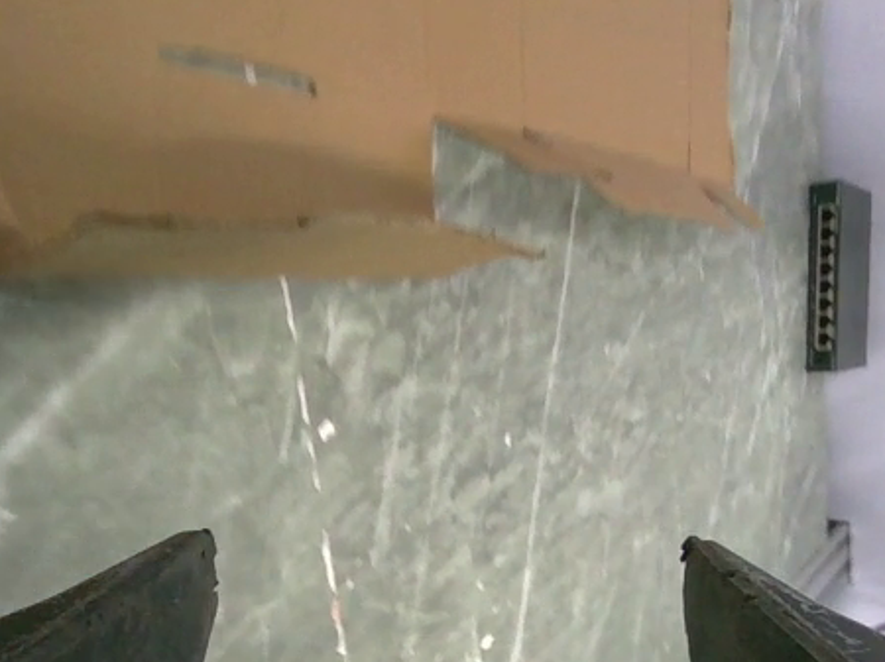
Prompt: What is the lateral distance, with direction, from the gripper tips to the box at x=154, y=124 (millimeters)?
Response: 92 mm to the left

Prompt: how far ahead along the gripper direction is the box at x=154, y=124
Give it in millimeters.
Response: 153 mm

